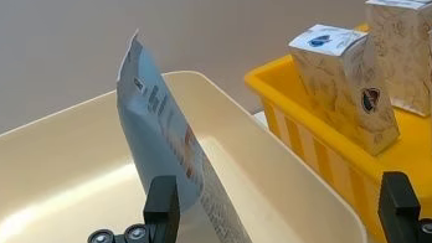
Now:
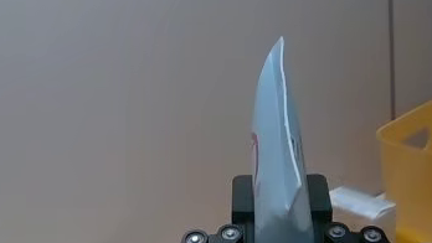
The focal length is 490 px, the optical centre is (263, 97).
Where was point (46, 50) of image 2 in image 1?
out of view
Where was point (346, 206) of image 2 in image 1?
[393, 2]
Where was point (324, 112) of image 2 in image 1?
out of view
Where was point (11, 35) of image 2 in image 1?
out of view
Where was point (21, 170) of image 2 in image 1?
out of view
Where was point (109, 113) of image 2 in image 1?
out of view
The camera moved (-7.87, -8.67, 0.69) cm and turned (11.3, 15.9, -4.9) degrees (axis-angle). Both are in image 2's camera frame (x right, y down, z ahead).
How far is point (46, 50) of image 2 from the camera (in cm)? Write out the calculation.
Match in image 1: out of view, so can't triangulate
Depth by eye ≈ 37.6 cm
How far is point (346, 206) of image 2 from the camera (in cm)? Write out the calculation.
Match in image 1: (393, 2)
Lens distortion: small
Corrected for the turn = (393, 2) rotated by (-11.3, -15.9, 4.9) degrees = (256, 107)
Shift in y = 107 − 206 = -99 px
Pixels from centre = 107 − 97 = 10 px
Depth = (focal length × move down − pixels from centre × move ahead) / shift = (490 × (-8.67) − 10 × 0.69) / (-99) = (-4248.3 − 6.9) / (-99) = -4255.2 / (-99) = 43.0 cm
